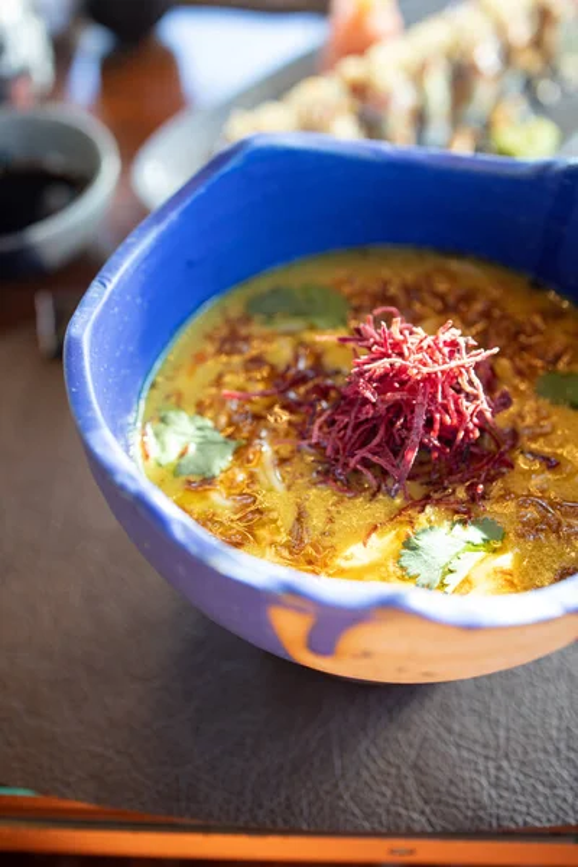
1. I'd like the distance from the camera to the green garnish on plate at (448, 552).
334 millimeters.
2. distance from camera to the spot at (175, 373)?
392 millimeters.
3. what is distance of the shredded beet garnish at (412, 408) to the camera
349 millimeters.
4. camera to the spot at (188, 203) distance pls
367 millimeters.
